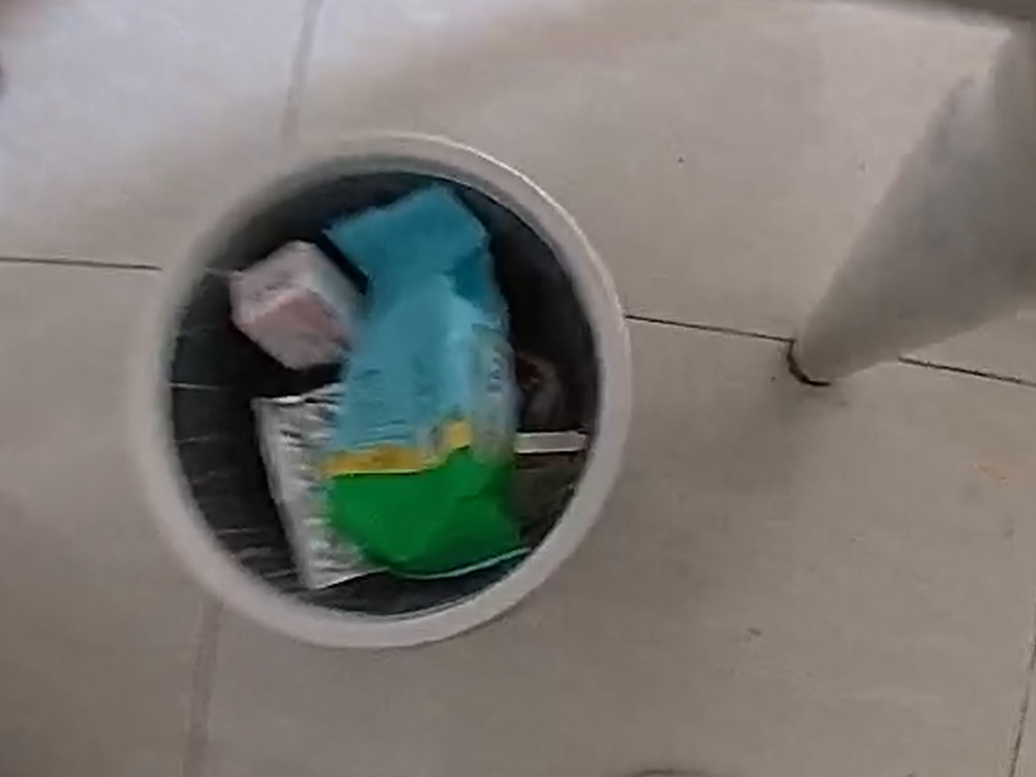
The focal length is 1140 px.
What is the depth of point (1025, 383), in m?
0.704
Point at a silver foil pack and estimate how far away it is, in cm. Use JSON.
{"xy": [302, 470], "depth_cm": 58.8}
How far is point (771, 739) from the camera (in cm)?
73.7
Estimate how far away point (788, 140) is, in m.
0.742
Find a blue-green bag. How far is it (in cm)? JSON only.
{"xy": [416, 394], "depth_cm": 53.8}
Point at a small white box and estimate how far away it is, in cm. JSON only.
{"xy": [297, 295], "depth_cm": 57.0}
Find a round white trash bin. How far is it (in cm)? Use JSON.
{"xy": [162, 470], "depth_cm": 55.3}
